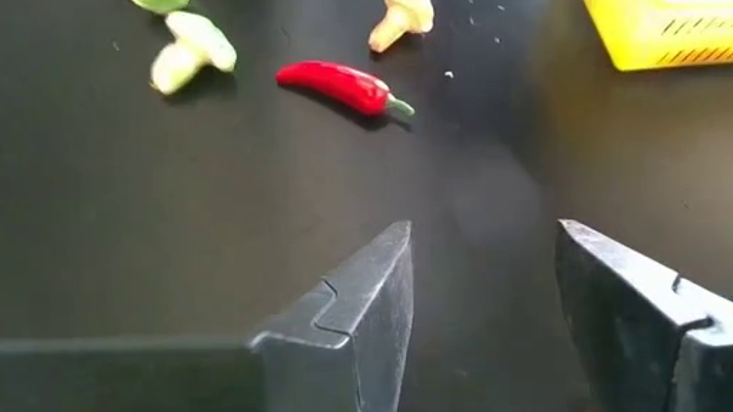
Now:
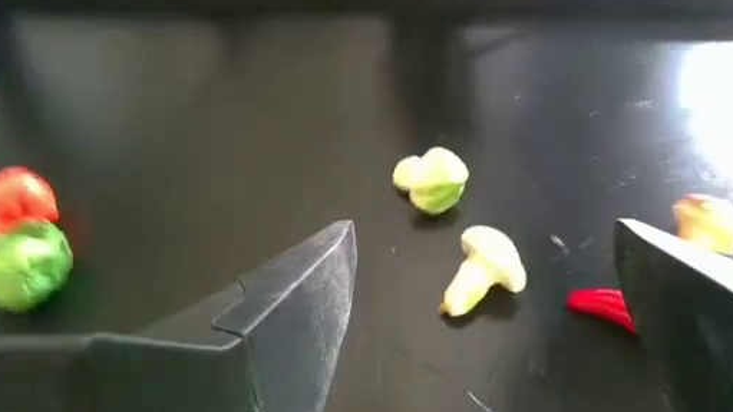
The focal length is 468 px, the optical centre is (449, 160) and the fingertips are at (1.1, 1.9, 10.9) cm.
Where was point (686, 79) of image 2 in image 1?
out of view
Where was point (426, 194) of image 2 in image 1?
out of view
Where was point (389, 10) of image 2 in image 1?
out of view
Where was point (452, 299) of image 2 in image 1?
[159, 78]
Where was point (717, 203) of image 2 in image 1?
out of view
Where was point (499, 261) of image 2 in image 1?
[202, 43]
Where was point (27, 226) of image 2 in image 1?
out of view
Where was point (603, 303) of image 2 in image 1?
[308, 73]
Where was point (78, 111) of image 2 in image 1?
out of view
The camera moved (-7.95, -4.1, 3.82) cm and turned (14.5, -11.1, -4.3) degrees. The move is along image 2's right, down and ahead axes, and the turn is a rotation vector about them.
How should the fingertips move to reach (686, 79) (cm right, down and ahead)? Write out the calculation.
Match in image 1: out of view, so can't triangulate
Depth by eye ≈ 28.6 cm
Right of the camera = (x − centre x) × depth / focal length = (686 − 449) × 28.6 / 468 = 14.5 cm
Down from the camera = (y − centre y) × depth / focal length = (79 − 160) × 28.6 / 468 = -5.0 cm
From the fingertips = (right, down, depth) − fingertips = (14.5, -5.0, 28.6) − (1.1, 1.9, 10.9) = (13.4, -6.9, 17.7) cm
Between the fingers? no
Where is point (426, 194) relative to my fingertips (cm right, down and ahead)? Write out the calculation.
Match in image 1: out of view, so can't triangulate
Depth by eye ≈ 20.2 cm
Right of the camera = (x − centre x) × depth / focal length = (426 − 449) × 20.2 / 468 = -1.0 cm
Down from the camera = (y − centre y) × depth / focal length = (194 − 160) × 20.2 / 468 = 1.5 cm
From the fingertips = (right, down, depth) − fingertips = (-1.0, 1.5, 20.2) − (1.1, 1.9, 10.9) = (-2.1, -0.4, 9.3) cm
Between the fingers? no
